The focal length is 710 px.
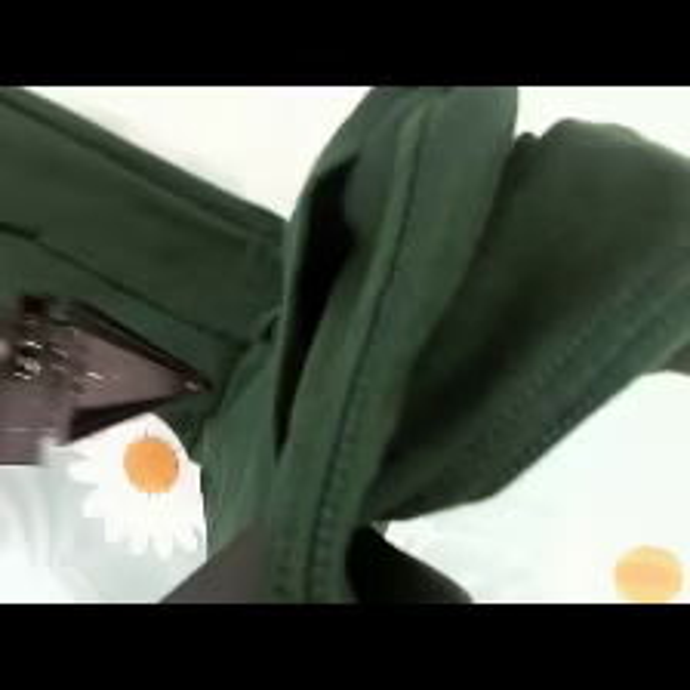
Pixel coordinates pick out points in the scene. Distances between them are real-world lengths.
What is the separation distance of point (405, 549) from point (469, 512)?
49mm

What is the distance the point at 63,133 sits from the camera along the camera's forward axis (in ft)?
1.477

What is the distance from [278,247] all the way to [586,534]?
0.845 ft

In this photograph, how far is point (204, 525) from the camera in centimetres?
47.8

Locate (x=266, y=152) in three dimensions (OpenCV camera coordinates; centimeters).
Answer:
(-2.1, -14.3, 43.8)

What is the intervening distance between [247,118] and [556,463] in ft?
0.932

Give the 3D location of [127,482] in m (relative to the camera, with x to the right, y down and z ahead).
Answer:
(-0.119, 0.069, 0.490)

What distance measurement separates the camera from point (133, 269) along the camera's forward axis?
1.457ft

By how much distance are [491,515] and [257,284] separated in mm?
206

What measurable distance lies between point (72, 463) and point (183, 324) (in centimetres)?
13.8

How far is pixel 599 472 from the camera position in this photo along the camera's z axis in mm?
425

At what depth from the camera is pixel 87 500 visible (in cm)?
49.9

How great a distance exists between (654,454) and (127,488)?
1.109 feet

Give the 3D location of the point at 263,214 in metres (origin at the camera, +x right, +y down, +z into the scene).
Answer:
(-0.023, -0.105, 0.439)

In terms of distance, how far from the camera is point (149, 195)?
44.4 centimetres

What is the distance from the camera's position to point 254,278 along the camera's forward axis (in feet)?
1.441

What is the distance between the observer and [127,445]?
486mm

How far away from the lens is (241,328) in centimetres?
44.1
